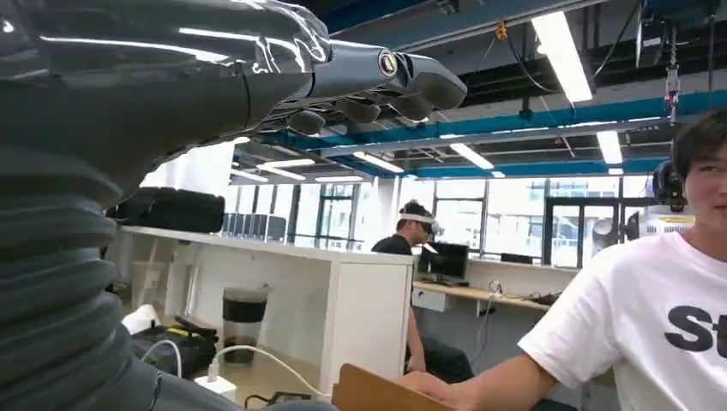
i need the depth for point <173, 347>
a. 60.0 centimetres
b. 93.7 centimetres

a.

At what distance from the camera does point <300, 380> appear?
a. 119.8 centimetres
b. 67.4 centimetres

b.

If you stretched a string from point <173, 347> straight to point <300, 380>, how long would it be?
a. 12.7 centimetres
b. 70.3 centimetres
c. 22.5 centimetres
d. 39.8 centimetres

c.

